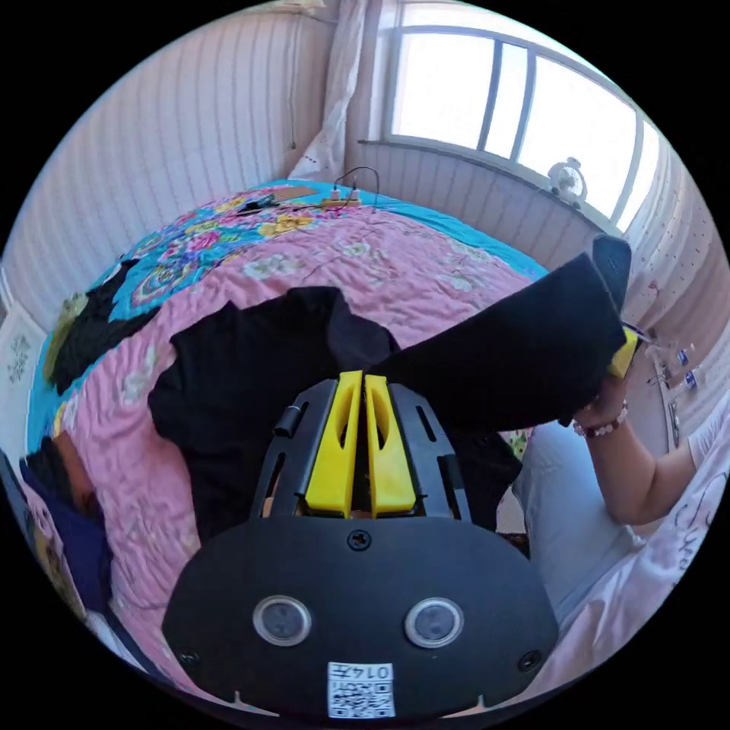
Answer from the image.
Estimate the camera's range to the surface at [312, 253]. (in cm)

Maybe 76.7 centimetres.

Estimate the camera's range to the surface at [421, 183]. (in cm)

Maybe 172.9 centimetres.

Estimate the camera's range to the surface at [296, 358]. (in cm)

Maybe 48.6 centimetres.

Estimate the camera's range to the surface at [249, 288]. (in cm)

Maybe 62.8 centimetres.

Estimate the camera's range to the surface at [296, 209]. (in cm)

Maybe 110.7 centimetres.

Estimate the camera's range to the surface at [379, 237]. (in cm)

Maybe 90.1 centimetres.

